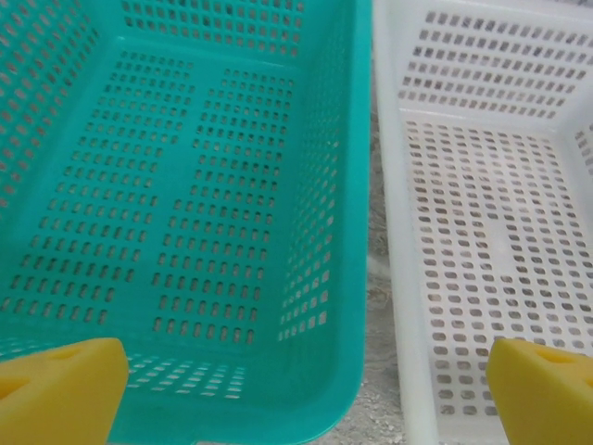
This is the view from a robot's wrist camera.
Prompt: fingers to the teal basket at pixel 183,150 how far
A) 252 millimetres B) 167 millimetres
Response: A

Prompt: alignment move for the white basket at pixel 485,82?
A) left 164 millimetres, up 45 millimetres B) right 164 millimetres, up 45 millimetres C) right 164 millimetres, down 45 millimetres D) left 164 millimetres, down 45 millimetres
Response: B

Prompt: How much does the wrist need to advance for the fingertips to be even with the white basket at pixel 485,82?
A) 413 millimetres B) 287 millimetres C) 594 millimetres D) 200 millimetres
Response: B

